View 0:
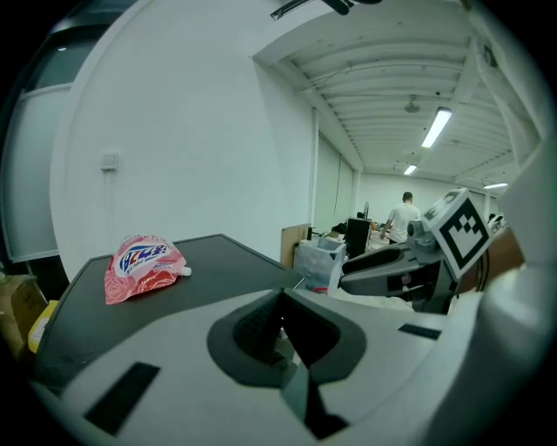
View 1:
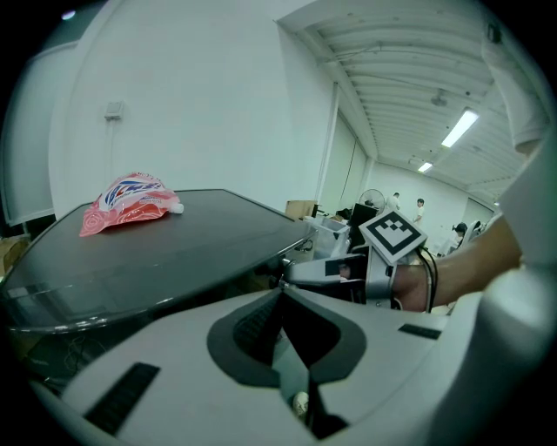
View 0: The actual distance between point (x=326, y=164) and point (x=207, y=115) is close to 2.3 m.
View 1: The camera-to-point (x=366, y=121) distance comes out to 2.0 m.
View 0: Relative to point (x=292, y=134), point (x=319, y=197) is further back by 1.1 m.
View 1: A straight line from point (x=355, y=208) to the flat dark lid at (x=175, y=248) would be 2.5 m long.
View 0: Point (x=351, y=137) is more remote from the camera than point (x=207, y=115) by 1.8 m.
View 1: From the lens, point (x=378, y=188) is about 3.7 m away.
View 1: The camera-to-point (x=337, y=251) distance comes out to 1.5 m.
